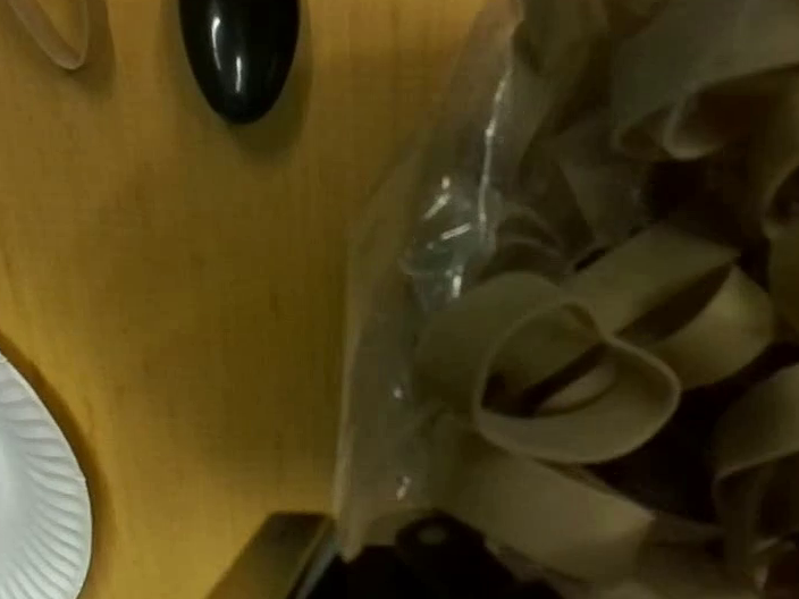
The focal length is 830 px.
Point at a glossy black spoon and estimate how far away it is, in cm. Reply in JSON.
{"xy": [240, 16], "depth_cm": 23.4}
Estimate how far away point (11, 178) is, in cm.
28.0
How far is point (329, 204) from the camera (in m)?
0.277
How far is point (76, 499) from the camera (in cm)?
33.5
